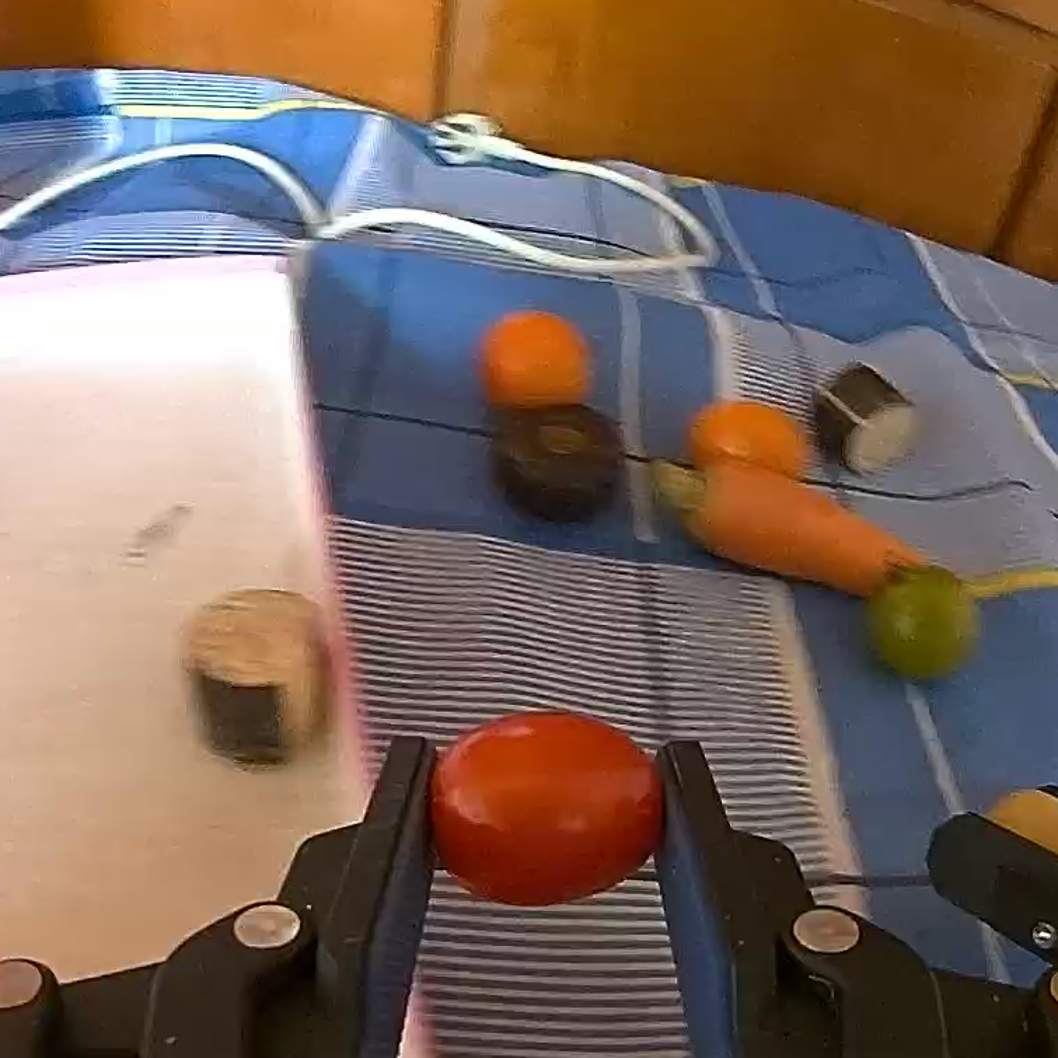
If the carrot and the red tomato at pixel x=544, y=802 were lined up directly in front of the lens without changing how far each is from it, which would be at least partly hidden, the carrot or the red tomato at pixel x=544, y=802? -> The carrot.
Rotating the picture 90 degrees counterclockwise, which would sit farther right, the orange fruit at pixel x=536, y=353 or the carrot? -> The carrot.
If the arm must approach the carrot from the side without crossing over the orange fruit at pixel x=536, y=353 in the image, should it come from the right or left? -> Right.
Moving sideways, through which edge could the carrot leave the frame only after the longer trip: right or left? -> Left.
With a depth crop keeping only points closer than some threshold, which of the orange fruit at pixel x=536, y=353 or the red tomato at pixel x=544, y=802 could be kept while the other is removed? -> The red tomato.
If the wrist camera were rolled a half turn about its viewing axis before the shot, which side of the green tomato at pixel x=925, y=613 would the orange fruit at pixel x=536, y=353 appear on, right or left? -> Right.
